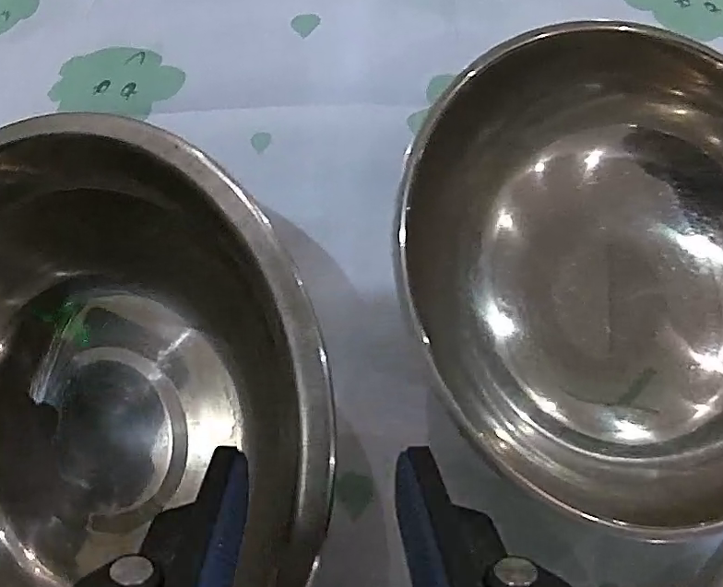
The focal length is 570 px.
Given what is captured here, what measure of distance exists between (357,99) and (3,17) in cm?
20.9

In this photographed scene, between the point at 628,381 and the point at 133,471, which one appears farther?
the point at 133,471

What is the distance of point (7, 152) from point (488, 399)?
0.145m

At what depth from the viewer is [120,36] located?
0.707ft

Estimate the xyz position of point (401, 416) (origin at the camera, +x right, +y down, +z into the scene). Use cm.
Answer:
(1.2, 3.7, 16.7)

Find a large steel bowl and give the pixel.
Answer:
(70, 363)

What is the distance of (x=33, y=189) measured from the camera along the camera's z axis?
147mm

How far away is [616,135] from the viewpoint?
14.2 cm

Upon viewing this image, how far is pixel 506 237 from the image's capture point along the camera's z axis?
5.54 inches

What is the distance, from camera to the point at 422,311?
4.68 inches

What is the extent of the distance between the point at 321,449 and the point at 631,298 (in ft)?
0.290

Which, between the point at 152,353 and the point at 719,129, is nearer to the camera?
the point at 719,129

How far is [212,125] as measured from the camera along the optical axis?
0.197 metres

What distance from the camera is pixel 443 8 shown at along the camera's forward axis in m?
0.202

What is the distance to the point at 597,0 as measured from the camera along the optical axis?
19.9 centimetres

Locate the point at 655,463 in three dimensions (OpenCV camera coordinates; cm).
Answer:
(7.1, 3.9, 11.8)

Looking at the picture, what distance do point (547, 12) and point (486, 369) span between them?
0.156 meters
